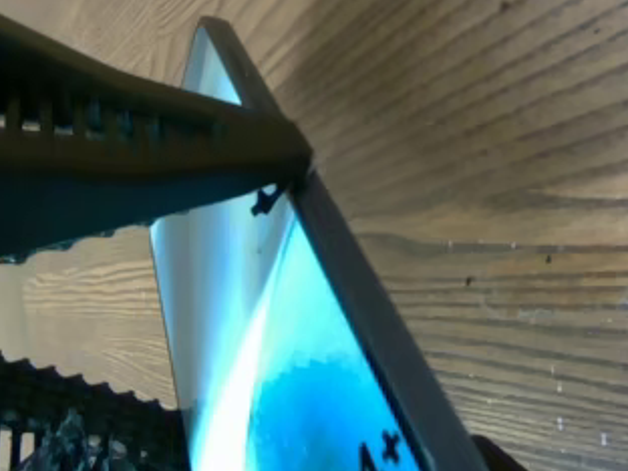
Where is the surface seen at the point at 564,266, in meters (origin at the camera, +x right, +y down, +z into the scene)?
(0.067, 0.008, 0.177)

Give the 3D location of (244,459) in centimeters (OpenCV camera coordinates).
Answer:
(-1.3, 4.1, 12.1)

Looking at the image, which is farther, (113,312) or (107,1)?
(113,312)

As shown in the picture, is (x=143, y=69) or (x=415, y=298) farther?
(x=143, y=69)

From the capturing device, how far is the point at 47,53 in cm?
9.8

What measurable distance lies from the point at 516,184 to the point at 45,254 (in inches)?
22.96

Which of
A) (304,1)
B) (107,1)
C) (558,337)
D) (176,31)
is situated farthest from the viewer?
(107,1)

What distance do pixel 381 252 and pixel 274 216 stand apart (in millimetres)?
130

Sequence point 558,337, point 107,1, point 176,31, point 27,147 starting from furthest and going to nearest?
point 107,1 > point 176,31 > point 558,337 > point 27,147

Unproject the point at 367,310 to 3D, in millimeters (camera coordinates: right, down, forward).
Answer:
(7, 10, 89)

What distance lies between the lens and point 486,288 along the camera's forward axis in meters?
0.20

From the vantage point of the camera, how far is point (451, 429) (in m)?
0.08

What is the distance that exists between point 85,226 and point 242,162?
0.084ft

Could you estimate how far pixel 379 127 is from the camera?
0.755ft

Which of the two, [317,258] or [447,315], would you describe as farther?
[447,315]

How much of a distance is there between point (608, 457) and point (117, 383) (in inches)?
16.13

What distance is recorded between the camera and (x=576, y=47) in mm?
168

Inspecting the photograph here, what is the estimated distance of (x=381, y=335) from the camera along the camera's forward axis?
8.6cm

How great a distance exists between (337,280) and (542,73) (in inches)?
4.44

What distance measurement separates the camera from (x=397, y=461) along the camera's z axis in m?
0.08

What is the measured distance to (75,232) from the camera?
8.5cm

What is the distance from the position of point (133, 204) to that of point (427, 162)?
0.14 metres

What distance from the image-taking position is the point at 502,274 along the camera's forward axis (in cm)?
19.4
